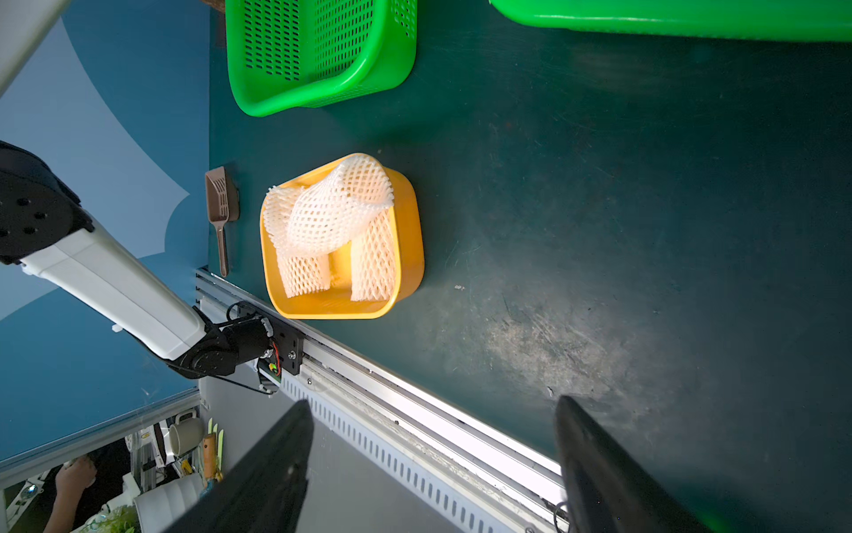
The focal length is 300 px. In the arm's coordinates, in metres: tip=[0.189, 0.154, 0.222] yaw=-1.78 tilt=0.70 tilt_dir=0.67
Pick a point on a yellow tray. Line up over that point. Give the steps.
Yellow tray: at (306, 308)
Spot straight below the gripper: (556, 302)
Error right in the picture ≈ -0.299 m
Error up in the picture ≈ -0.033 m
Picture right, in the arm's axes = (cos(yaw), sin(yaw)) = (cos(-1.78), sin(-1.78)) = (-0.208, -0.978)
Picture up, in the arm's axes = (-sin(yaw), cos(yaw)) = (0.978, -0.208)
Move = error right * picture right + error up * picture up = -0.299 * (-0.208, -0.978) + (-0.033) * (0.978, -0.208) = (0.030, 0.299) m
New position = tip + move = (0.189, 0.154) + (0.030, 0.299) = (0.219, 0.453) m
Length of the move = sqrt(0.030^2 + 0.299^2) = 0.301 m
Already lined up (within 0.02 m)? 0.301 >= 0.02, so no
